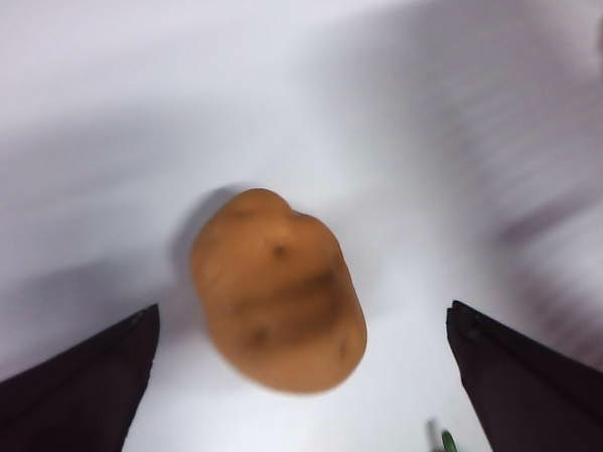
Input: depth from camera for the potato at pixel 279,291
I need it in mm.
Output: The camera is 190 mm from the potato at pixel 279,291.
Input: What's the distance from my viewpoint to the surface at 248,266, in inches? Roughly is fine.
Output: 8 in.
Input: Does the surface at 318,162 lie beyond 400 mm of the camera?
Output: no
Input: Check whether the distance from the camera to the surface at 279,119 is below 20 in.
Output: yes
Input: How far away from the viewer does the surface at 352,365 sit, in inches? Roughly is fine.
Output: About 8 in from the camera.
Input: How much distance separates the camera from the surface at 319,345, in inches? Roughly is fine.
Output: Roughly 7 in.
